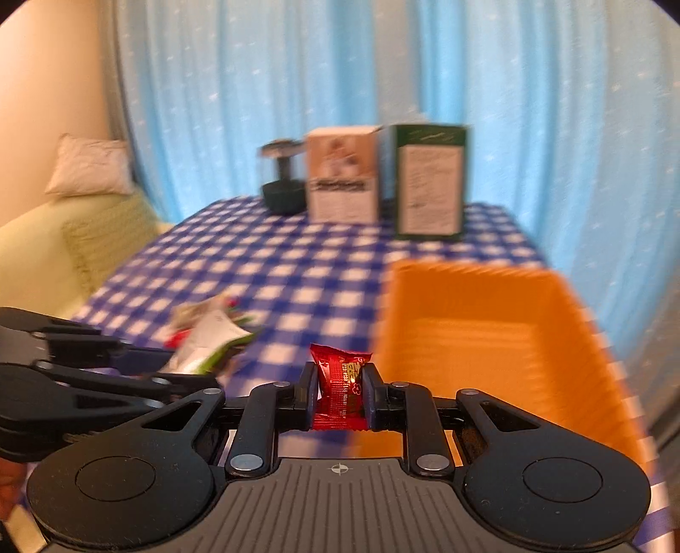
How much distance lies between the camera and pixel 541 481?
0.146 feet

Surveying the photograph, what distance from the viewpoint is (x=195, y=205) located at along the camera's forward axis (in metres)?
1.31

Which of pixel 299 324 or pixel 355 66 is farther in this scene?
pixel 355 66

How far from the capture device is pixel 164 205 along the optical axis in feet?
4.57

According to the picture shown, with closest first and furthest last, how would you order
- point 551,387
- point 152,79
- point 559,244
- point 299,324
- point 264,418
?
point 264,418, point 551,387, point 299,324, point 559,244, point 152,79

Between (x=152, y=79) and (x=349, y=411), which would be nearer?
(x=349, y=411)

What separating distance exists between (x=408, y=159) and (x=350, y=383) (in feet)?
1.43

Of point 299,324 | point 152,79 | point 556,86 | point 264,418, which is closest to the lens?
point 264,418

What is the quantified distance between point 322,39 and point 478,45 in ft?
1.39

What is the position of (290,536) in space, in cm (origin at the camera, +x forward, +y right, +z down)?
(3.9, -0.7, 3.7)

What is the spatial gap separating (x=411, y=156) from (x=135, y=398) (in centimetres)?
48.9

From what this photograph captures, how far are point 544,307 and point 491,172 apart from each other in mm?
505

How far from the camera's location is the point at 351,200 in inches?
24.17

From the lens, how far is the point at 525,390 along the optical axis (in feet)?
0.89

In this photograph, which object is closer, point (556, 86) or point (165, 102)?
point (556, 86)

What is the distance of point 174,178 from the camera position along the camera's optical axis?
1.27 m

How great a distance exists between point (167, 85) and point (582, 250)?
5.337 feet

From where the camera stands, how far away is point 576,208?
642mm

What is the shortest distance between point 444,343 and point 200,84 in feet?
3.90

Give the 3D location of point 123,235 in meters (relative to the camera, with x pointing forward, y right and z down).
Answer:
(1.107, -0.910, -0.253)

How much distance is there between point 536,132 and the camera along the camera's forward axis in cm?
62.5

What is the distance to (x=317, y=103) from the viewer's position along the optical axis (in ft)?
2.64

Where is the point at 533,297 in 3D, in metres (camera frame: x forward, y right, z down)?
(0.332, 0.234, 0.003)
